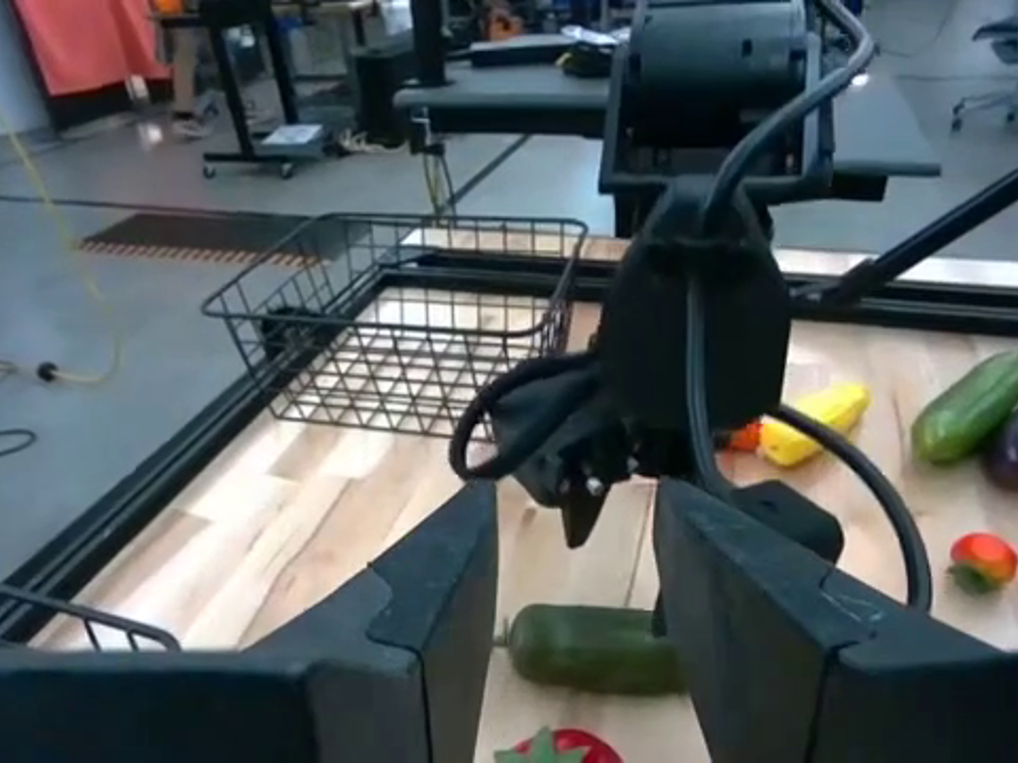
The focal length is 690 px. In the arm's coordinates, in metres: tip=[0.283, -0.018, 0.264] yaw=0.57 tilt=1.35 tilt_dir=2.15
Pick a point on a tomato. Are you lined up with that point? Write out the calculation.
Tomato: pixel (983, 571)
Spot straight below the gripper: below the image
Gap right in the image ≈ 0.260 m
Gap up in the image ≈ 0.202 m
Image right, in the arm's axes = (cos(yaw), sin(yaw)) = (cos(0.57), sin(0.57)) = (0.842, 0.540)
Image up, in the arm's axes = (-sin(yaw), cos(yaw)) = (-0.540, 0.842)
Move = gap right × image right + gap up × image up = 0.260 × (0.842, 0.540) + 0.202 × (-0.540, 0.842) = (0.110, 0.310) m
Target = tip + move = (0.283, -0.018) + (0.110, 0.310) = (0.393, 0.292) m
Length of the move = √(0.110² + 0.310²) = 0.329 m
Lined up (within 0.02 m)? 0.329 ≥ 0.02, so no
